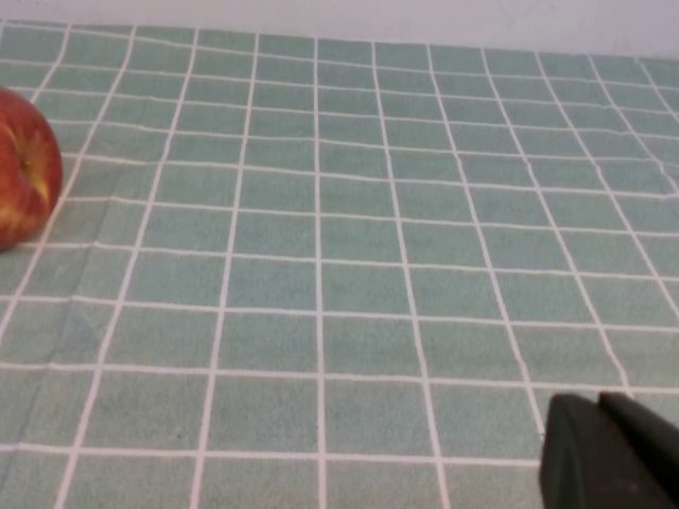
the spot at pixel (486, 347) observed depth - 32.8cm.
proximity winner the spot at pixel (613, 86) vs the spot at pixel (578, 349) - The spot at pixel (578, 349).
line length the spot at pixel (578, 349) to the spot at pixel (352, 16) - 34.2cm.
